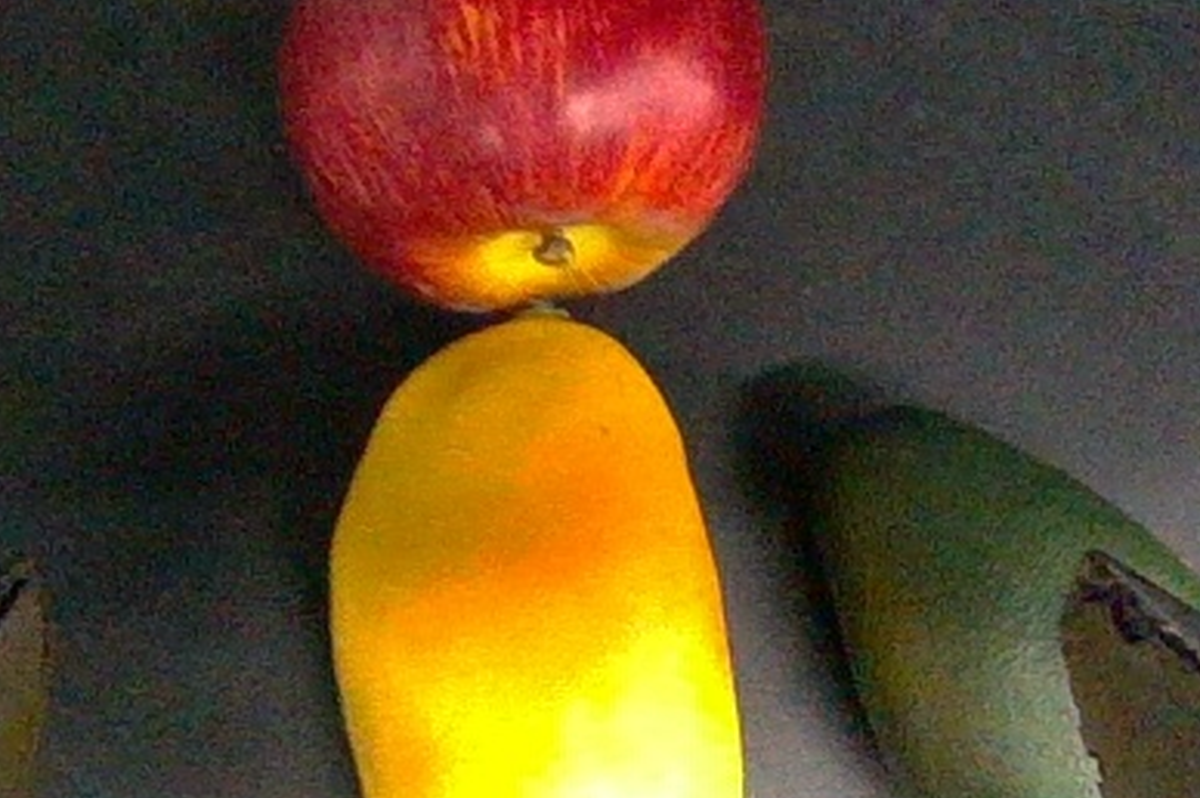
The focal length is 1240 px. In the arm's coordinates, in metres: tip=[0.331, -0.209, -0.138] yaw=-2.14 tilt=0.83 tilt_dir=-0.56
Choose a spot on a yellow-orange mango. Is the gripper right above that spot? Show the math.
Yellow-orange mango: pixel (539, 700)
Spot straight below the gripper: (487, 628)
Error right in the picture ≈ 0.007 m
Error up in the picture ≈ -0.009 m
Picture right, in the arm's axes = (cos(yaw), sin(yaw)) = (cos(-2.14), sin(-2.14)) = (-0.539, -0.842)
Picture up, in the arm's axes = (-sin(yaw), cos(yaw)) = (0.842, -0.539)
Move = error right * picture right + error up * picture up = 0.007 * (-0.539, -0.842) + (-0.009) * (0.842, -0.539) = (-0.011, -0.001) m
Target = tip + move = (0.331, -0.209) + (-0.011, -0.001) = (0.320, -0.210) m
Distance to move = sqrt((-0.011)^2 + (-0.001)^2) = 0.011 m
Lined up (within 0.02 m)? 0.011 < 0.02, so yes
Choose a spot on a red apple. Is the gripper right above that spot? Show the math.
Red apple: pixel (521, 47)
Spot straight below the gripper: (487, 628)
Error right in the picture ≈ 0.003 m
Error up in the picture ≈ 0.077 m
Picture right, in the arm's axes = (cos(yaw), sin(yaw)) = (cos(-2.14), sin(-2.14)) = (-0.539, -0.842)
Picture up, in the arm's axes = (-sin(yaw), cos(yaw)) = (0.842, -0.539)
Move = error right * picture right + error up * picture up = 0.003 * (-0.539, -0.842) + 0.077 * (0.842, -0.539) = (0.063, -0.044) m
Target = tip + move = (0.331, -0.209) + (0.063, -0.044) = (0.394, -0.253) m
Distance to move = sqrt(0.063^2 + (-0.044)^2) = 0.077 m
Lined up (within 0.02 m)? 0.077 >= 0.02, so no
